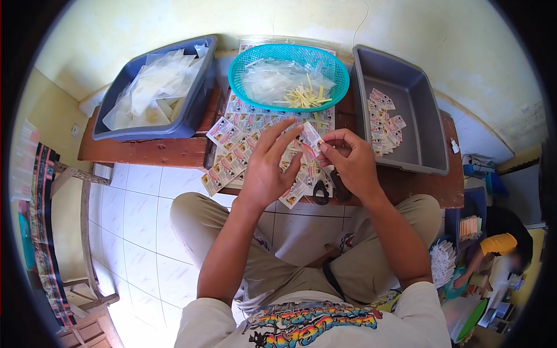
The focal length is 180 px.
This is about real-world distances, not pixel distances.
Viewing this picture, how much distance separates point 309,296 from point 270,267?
0.417ft

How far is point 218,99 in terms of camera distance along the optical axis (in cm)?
52.7

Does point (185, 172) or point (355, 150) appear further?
point (185, 172)

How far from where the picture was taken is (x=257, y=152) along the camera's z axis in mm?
283

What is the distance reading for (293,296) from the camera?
37.6 centimetres

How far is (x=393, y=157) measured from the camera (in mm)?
479

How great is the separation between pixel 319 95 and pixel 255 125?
0.20 m

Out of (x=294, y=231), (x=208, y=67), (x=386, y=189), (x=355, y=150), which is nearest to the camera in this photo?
(x=355, y=150)

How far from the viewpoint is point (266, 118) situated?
49.3 centimetres

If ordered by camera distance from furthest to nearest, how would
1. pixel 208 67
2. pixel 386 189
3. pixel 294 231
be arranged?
pixel 294 231
pixel 386 189
pixel 208 67

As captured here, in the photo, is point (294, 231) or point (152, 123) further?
point (294, 231)

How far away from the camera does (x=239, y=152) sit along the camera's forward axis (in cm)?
47.4

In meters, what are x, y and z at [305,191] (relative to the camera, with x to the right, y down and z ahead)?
(0.064, 0.027, 0.463)

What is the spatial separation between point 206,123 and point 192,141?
7.1 cm

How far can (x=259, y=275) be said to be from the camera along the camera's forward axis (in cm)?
39.1

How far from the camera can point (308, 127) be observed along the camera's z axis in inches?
12.93

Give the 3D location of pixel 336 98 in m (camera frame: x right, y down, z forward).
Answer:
(0.142, -0.214, 0.410)

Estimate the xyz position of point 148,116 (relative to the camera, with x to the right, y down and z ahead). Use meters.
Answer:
(-0.417, -0.202, 0.415)

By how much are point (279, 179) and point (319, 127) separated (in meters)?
0.27

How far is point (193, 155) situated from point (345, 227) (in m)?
0.67

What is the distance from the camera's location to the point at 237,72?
42.2 centimetres

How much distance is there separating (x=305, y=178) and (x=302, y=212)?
33.2 centimetres

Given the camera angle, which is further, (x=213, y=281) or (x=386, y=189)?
(x=386, y=189)
